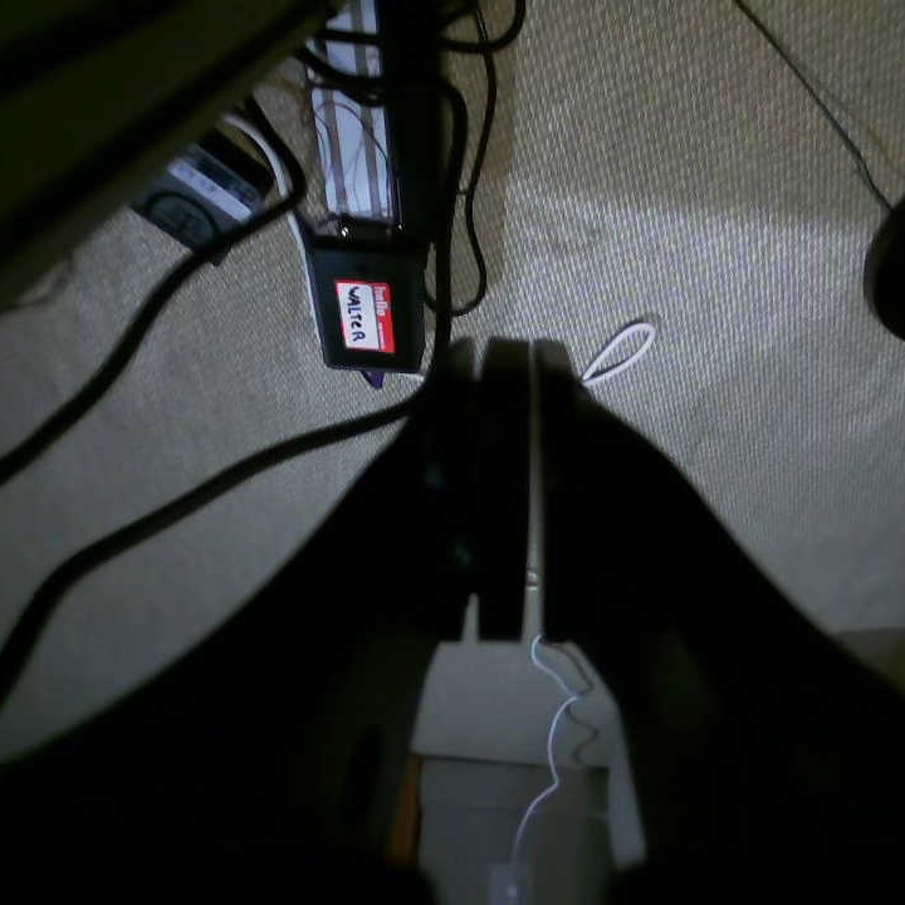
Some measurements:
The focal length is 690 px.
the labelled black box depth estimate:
0.641 m
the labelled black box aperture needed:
0.105 m
